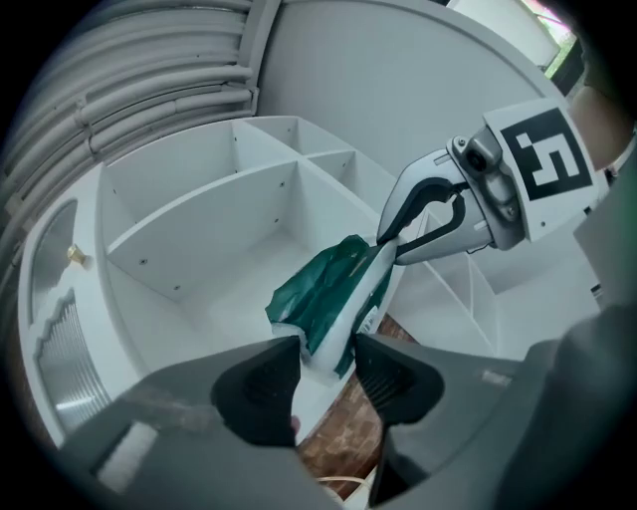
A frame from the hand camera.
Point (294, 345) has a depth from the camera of 3.3 inches.
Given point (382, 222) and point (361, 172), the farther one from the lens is point (361, 172).
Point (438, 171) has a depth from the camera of 3.9 inches.
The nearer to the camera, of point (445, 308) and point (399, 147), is point (445, 308).
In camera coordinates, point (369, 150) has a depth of 27.2 inches.
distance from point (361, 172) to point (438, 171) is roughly 18.0 inches
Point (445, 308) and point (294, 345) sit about 15.2 inches from each other.
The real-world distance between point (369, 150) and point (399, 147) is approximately 6.3 inches.
